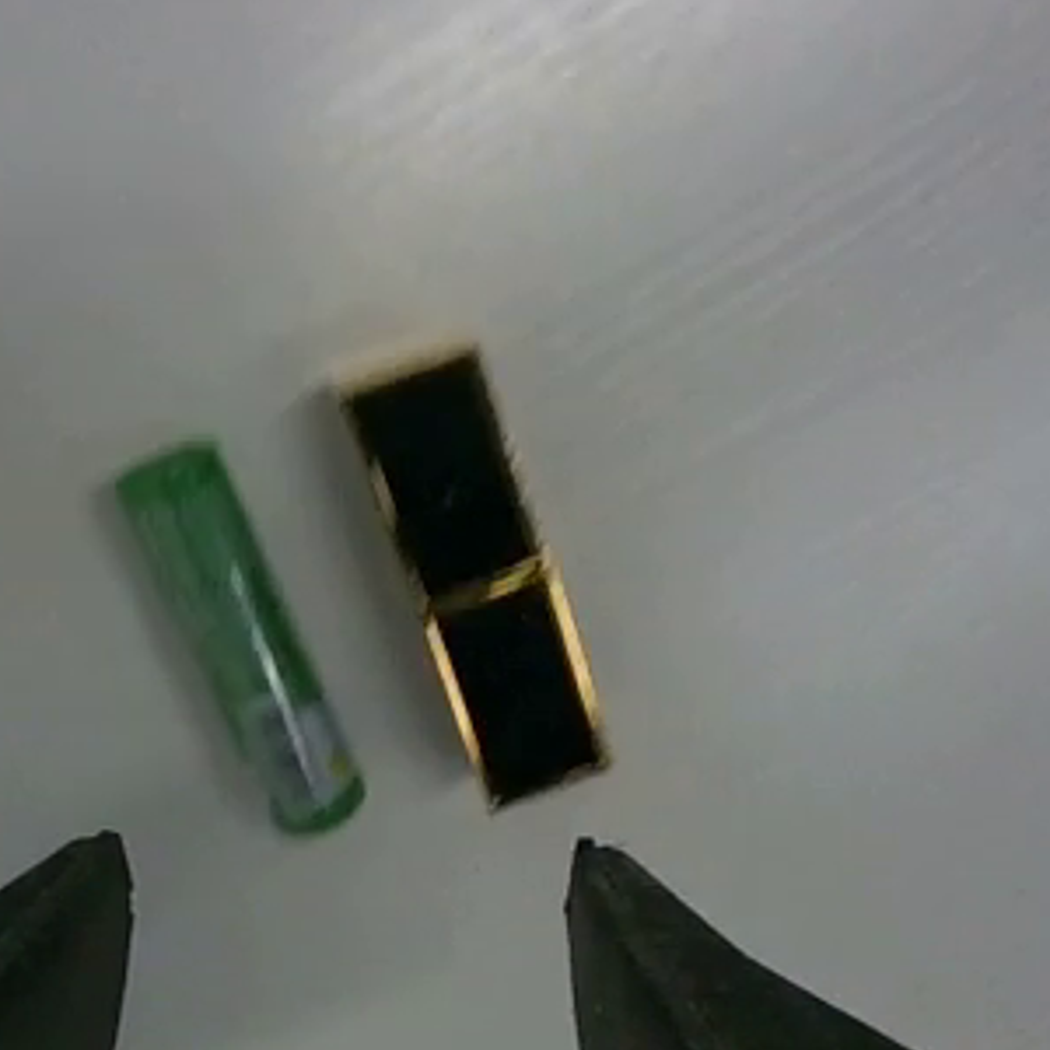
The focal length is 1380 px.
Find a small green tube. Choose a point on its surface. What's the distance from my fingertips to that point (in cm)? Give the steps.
Where the fingertips would meet: pixel (346, 865), depth ≈ 14.9 cm
Small green tube: pixel (180, 502), depth ≈ 22.4 cm
Forward = object depth - fingertip depth = 22.4 - 14.9 = 7.5 cm
Right of the fingertips ≈ -3.0 cm
Down from the fingertips ≈ -5.0 cm
Total distance = sqrt(forward^2 + right^2 + down^2) = sqrt(7.5^2 + (-3.0)^2 + (-5.0)^2) = 9.5 cm
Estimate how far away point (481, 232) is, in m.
0.22
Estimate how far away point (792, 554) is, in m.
0.25
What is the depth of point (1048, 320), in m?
0.24
